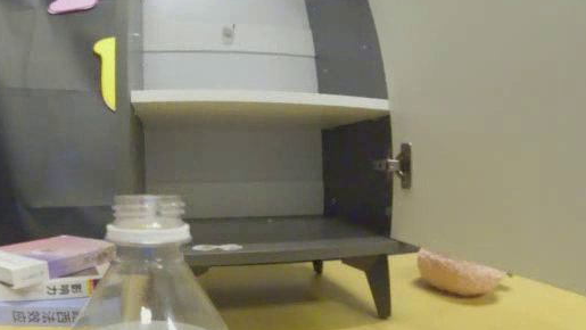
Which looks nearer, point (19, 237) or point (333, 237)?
point (333, 237)

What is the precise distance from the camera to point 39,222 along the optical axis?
2.707 ft

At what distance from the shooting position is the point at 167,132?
66.1 centimetres

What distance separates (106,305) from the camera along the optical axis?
0.109 metres

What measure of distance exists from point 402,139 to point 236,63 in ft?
1.370

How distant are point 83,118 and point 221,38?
1.690 ft

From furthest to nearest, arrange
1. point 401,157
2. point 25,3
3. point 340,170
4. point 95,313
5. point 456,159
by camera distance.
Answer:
1. point 25,3
2. point 340,170
3. point 401,157
4. point 456,159
5. point 95,313

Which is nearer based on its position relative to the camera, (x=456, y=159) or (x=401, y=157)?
(x=456, y=159)

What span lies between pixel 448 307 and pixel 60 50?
4.266ft

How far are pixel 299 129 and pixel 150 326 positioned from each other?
0.665m

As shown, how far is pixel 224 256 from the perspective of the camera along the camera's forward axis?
0.433 metres

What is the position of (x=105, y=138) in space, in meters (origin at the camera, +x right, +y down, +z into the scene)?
(-0.526, -0.096, 0.934)

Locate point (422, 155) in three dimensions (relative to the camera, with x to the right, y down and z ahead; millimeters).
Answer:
(173, -17, 459)

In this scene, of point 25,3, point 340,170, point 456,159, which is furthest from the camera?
point 25,3

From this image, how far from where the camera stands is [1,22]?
888 millimetres

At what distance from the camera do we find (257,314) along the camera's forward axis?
52.7 centimetres

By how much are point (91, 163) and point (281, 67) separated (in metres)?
0.604

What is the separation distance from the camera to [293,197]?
2.515 ft

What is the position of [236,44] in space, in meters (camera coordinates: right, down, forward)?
(-0.105, -0.296, 0.751)

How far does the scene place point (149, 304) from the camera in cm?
11.2

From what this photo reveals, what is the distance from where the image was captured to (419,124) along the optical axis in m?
0.464

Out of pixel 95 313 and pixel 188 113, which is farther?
pixel 188 113

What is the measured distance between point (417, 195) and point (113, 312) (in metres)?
0.428
